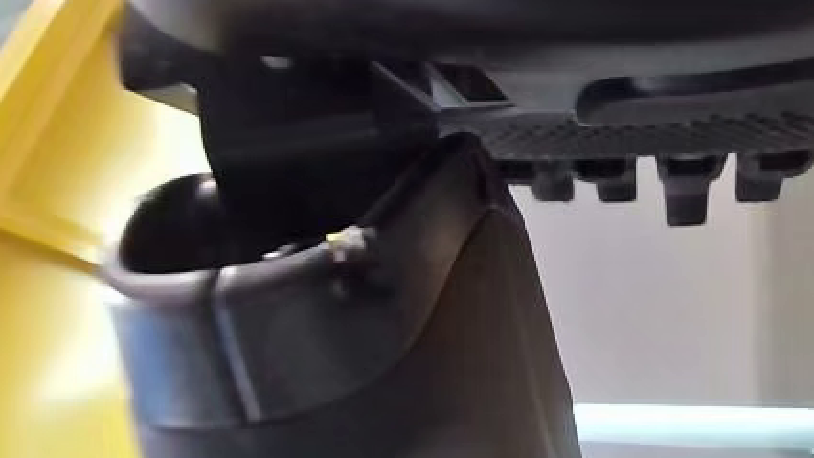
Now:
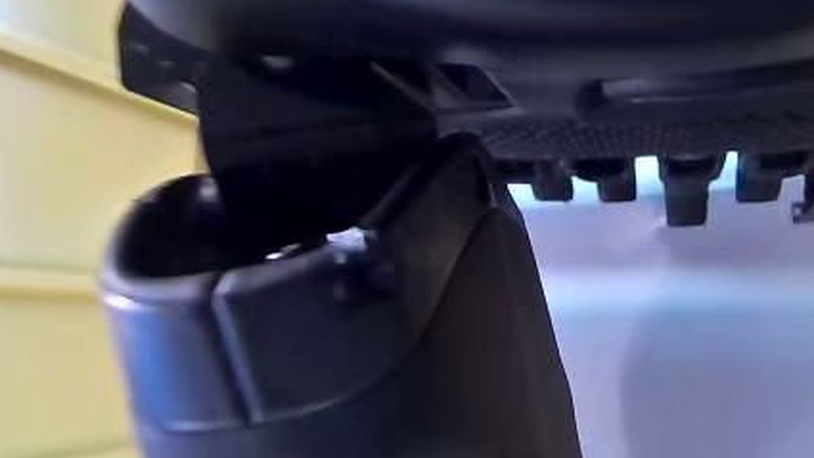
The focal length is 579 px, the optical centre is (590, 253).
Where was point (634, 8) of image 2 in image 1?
moved
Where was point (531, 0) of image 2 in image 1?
moved
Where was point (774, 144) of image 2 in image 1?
on the gripper
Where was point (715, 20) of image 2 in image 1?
on the gripper
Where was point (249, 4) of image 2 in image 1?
on the gripper
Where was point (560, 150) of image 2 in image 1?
on the gripper
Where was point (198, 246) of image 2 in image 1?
on the gripper
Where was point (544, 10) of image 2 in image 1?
moved
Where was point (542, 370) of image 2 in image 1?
on the gripper
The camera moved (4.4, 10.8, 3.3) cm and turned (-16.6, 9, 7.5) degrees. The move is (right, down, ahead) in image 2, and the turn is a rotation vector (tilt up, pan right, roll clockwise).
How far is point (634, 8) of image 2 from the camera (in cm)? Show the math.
Same point in image 1: it moved, so can't triangulate
Depth by eye ≈ 6.2 cm
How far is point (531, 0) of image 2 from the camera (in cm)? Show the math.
Same point in image 1: it moved, so can't triangulate
Depth by eye ≈ 6.3 cm
